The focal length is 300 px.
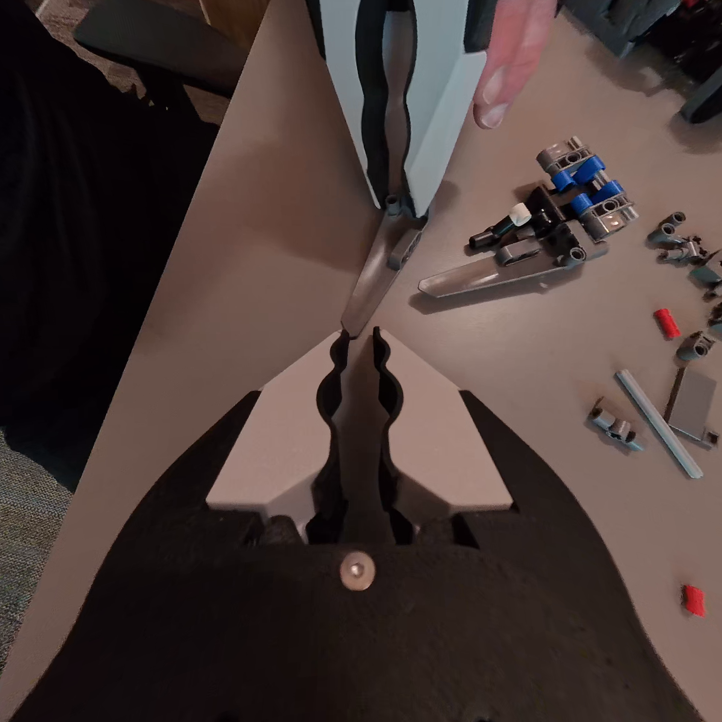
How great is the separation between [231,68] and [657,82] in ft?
1.47

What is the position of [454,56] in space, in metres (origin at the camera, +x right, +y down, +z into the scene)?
(0.032, -0.105, 0.105)

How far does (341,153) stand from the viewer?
7.24 inches

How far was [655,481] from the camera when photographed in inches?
5.57

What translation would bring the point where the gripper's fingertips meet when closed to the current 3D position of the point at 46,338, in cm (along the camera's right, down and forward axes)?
(-23.4, -0.2, 7.2)

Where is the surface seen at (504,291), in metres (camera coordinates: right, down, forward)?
(0.077, -0.038, 0.164)

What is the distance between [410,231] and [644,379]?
14.2cm

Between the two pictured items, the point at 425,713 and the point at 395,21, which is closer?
the point at 425,713

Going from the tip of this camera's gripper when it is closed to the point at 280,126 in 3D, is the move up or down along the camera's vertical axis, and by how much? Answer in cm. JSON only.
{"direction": "up", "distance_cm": 13.1}

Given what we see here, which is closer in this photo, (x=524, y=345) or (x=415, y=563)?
(x=415, y=563)

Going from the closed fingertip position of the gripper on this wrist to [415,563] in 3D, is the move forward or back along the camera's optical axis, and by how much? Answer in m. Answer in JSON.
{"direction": "back", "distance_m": 0.102}

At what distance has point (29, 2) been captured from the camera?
118.3 cm

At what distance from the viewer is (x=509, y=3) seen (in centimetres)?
10.9

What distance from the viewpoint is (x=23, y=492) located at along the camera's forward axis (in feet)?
2.75

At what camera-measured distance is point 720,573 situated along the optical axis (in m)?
0.13

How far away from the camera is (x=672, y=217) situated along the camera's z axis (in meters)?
0.16

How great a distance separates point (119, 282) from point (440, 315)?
26.4 centimetres

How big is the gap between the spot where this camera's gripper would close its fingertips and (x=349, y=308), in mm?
17

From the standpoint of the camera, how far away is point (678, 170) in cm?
18.0

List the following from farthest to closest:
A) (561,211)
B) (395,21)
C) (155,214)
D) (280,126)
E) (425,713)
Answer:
(155,214) > (280,126) > (561,211) > (395,21) > (425,713)

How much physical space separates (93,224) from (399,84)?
0.24 meters

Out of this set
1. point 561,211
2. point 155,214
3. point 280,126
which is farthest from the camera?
point 155,214

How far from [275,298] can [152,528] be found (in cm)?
12.4

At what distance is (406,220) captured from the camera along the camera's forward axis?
171 millimetres

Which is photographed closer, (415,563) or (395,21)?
(415,563)

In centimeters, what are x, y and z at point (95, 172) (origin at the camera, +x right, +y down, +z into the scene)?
(-21.2, -15.0, 24.1)

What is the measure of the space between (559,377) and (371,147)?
148 mm
